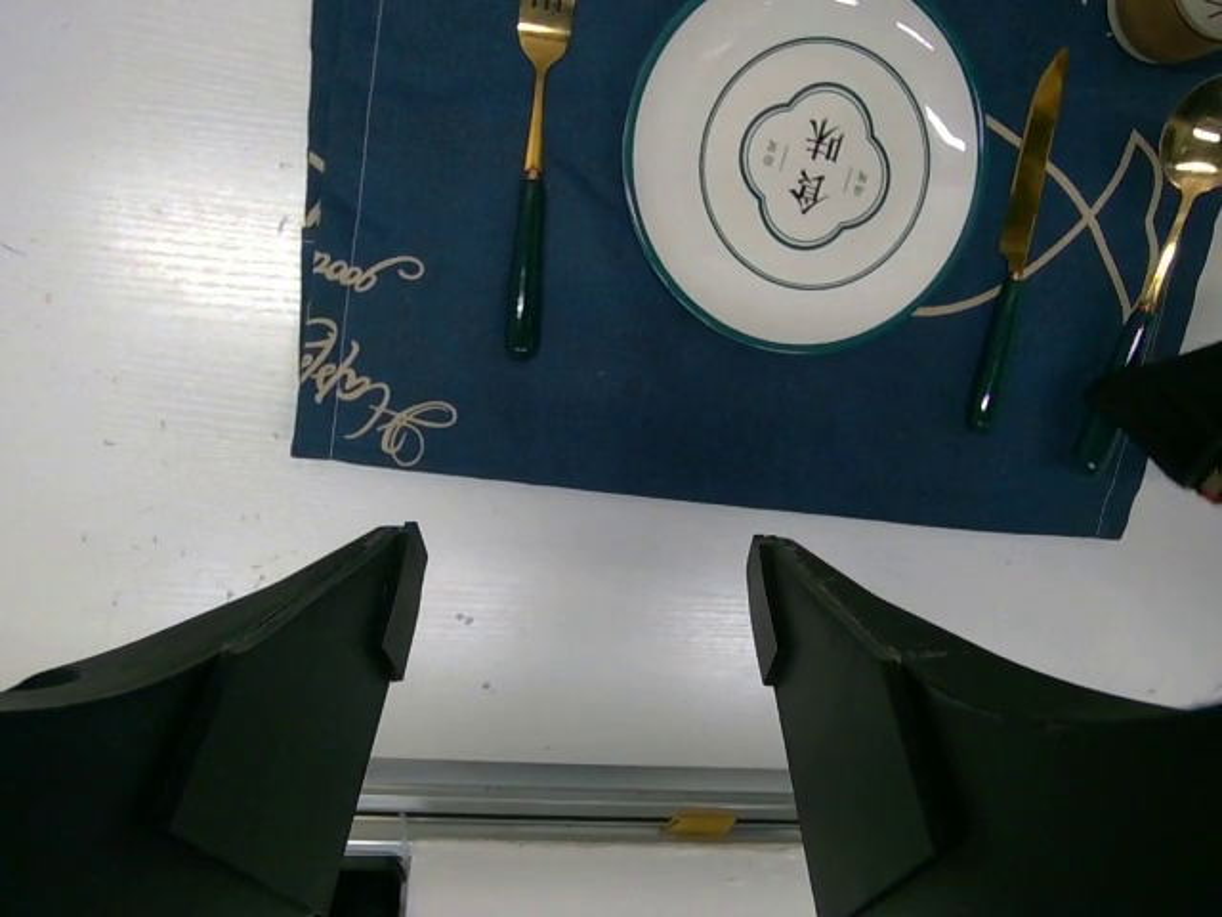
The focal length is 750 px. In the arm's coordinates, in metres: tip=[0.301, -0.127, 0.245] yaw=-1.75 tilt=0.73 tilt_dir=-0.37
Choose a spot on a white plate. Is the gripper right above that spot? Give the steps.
White plate: pixel (804, 134)
Going straight down, the gripper lands at: (525, 423)
Offset right in the image: about 0.136 m
Offset up in the image: about 0.141 m
Image right, in the arm's axes = (cos(yaw), sin(yaw)) = (cos(-1.75), sin(-1.75)) = (-0.178, -0.984)
Image up, in the arm's axes = (-sin(yaw), cos(yaw)) = (0.984, -0.178)
Move = offset right * image right + offset up * image up = 0.136 * (-0.178, -0.984) + 0.141 * (0.984, -0.178) = (0.115, -0.159) m
New position = tip + move = (0.301, -0.127) + (0.115, -0.159) = (0.416, -0.286) m
Length of the move = sqrt(0.115^2 + (-0.159)^2) = 0.196 m
Lined up (within 0.02 m)? 0.196 >= 0.02, so no
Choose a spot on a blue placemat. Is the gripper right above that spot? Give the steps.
Blue placemat: pixel (634, 402)
Going straight down, the gripper lands at: (525, 423)
Offset right in the image: about 0.055 m
Offset up in the image: about 0.010 m
Image right, in the arm's axes = (cos(yaw), sin(yaw)) = (cos(-1.75), sin(-1.75)) = (-0.178, -0.984)
Image up, in the arm's axes = (-sin(yaw), cos(yaw)) = (0.984, -0.178)
Move = offset right * image right + offset up * image up = 0.055 * (-0.178, -0.984) + 0.010 * (0.984, -0.178) = (0.000, -0.056) m
New position = tip + move = (0.301, -0.127) + (0.000, -0.056) = (0.301, -0.183) m
Length of the move = sqrt(0.000^2 + (-0.056)^2) = 0.056 m
Lined up (within 0.02 m)? 0.056 >= 0.02, so no
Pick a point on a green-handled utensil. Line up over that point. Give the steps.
Green-handled utensil: pixel (1045, 104)
Going straight down, the gripper lands at: (525, 423)
Offset right in the image: about 0.265 m
Offset up in the image: about 0.162 m
Image right, in the arm's axes = (cos(yaw), sin(yaw)) = (cos(-1.75), sin(-1.75)) = (-0.178, -0.984)
Image up, in the arm's axes = (-sin(yaw), cos(yaw)) = (0.984, -0.178)
Move = offset right * image right + offset up * image up = 0.265 * (-0.178, -0.984) + 0.162 * (0.984, -0.178) = (0.112, -0.290) m
New position = tip + move = (0.301, -0.127) + (0.112, -0.290) = (0.413, -0.417) m
Length of the move = sqrt(0.112^2 + (-0.290)^2) = 0.311 m
Lined up already (within 0.02 m)? 0.311 >= 0.02, so no
